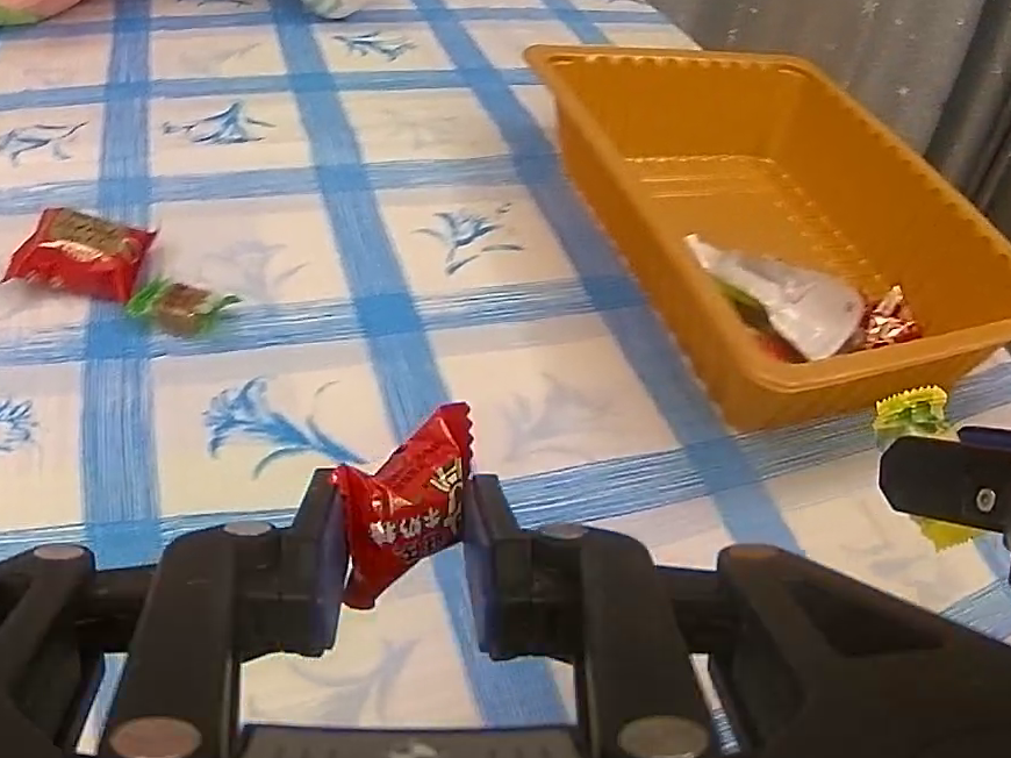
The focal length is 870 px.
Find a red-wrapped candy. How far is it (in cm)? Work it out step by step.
Pixel: (74, 251)
Edge pixels: (72, 291), (87, 213)
Apparent size = √((87 − 72)² + (291 − 213)²) = 79 px
Actual size ≈ 3.6 cm
Depth = focal length × actual size / apparent size = 870 × 3.6 / 79 = 39.6 cm
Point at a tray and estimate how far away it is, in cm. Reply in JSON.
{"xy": [739, 151], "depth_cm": 54.0}
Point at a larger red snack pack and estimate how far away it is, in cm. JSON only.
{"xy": [404, 508], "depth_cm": 14.1}
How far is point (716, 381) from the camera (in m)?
0.35
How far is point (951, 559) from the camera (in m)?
0.30
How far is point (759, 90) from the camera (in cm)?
52.5
